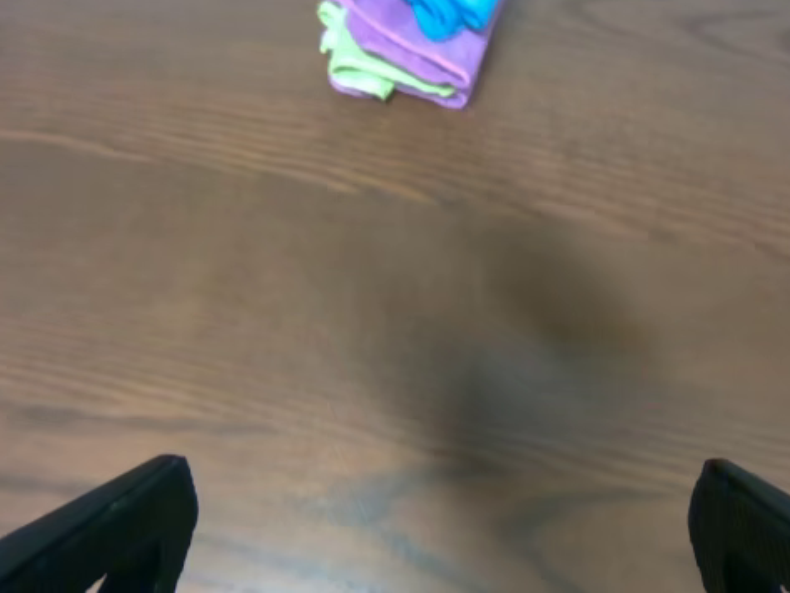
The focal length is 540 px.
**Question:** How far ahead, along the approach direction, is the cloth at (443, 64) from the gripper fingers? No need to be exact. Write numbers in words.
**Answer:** Three hundred sixty-one millimetres

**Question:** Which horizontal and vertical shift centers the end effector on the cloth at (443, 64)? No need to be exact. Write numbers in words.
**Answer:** Right four millimetres and up forty-eight millimetres

